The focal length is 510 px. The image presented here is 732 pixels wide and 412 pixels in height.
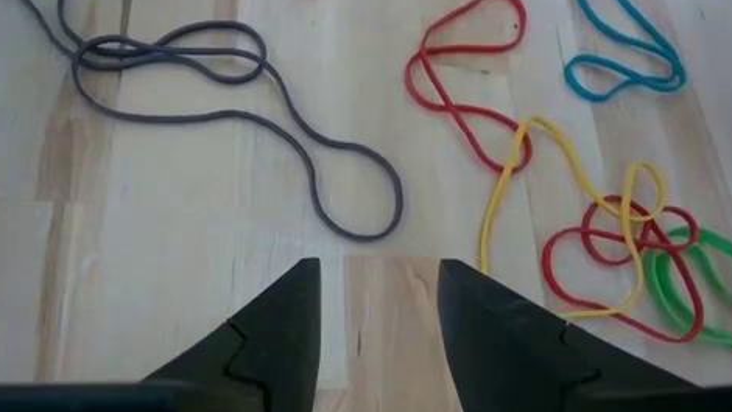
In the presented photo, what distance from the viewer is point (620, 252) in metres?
0.235

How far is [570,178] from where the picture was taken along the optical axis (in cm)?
24.1

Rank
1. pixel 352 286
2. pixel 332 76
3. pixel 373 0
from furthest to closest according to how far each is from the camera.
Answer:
pixel 373 0 > pixel 332 76 > pixel 352 286

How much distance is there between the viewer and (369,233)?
201 mm

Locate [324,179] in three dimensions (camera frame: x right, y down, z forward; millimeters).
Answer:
(-17, -11, 202)

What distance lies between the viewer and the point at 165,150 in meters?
0.185

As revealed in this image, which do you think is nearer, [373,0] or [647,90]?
[373,0]

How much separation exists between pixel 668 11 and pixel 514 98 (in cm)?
13.7

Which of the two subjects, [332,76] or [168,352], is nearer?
[168,352]

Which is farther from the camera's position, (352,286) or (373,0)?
(373,0)

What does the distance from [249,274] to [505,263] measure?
0.347 feet

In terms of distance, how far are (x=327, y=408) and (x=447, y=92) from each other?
14.5 centimetres

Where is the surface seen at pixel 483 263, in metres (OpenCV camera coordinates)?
(0.048, 0.024, 0.211)

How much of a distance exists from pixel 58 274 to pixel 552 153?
211mm

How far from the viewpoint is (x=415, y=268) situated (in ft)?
0.664

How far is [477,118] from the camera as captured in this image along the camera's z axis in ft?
0.770

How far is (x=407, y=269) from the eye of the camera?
0.660ft

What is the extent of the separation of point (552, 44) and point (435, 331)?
0.540 feet

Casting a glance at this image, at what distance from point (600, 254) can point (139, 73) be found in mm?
210

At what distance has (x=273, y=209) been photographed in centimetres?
19.1

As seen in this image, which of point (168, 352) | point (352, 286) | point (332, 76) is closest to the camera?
point (168, 352)

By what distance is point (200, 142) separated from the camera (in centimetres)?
19.0

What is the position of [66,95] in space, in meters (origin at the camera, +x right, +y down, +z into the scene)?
(-0.112, -0.041, 0.180)
